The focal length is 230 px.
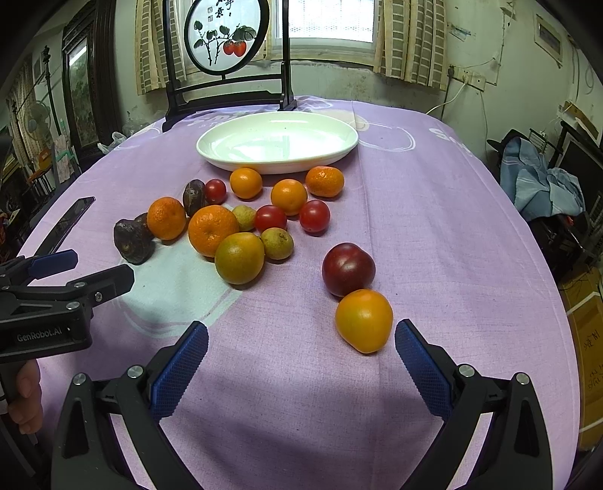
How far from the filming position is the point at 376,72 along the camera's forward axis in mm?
728

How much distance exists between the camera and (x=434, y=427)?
10.2 centimetres

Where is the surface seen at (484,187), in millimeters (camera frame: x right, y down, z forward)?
(307, -117, 291)

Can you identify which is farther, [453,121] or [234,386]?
[453,121]

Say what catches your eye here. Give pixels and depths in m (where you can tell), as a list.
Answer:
- empty white oval dish (277, 141): 0.360 m
- green-orange citrus (239, 257): 0.162 m
- small orange tomato (364, 320): 0.131 m
- round painted panel (226, 38)
- dark red plum (349, 268): 0.154 m

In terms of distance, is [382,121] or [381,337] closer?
[381,337]

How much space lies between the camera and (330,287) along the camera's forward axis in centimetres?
16.3

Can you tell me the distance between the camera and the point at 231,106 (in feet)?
1.653

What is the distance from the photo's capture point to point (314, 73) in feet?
2.856

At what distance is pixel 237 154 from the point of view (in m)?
0.329

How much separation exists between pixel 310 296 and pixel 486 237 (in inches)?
8.82

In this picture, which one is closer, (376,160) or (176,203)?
(176,203)

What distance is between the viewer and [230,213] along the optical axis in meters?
0.188

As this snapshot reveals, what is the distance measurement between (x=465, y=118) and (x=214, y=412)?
1.405 m

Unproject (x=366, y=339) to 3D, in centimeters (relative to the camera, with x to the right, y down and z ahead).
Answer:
(3.8, 5.0, 13.0)

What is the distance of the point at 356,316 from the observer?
134mm

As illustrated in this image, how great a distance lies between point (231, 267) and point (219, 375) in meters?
0.077

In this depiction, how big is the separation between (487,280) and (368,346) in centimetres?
15.2
